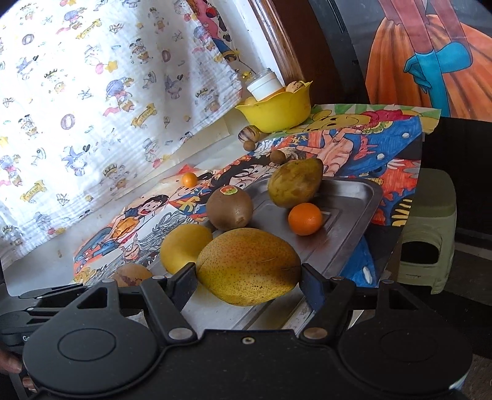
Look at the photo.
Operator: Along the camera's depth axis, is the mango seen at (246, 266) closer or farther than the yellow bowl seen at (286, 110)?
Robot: closer
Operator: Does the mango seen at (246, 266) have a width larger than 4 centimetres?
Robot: yes
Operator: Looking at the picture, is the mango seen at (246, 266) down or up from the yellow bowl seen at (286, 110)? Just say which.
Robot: down
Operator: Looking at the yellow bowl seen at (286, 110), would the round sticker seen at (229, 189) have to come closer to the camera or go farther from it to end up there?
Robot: farther
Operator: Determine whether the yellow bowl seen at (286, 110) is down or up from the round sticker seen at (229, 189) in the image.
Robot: up
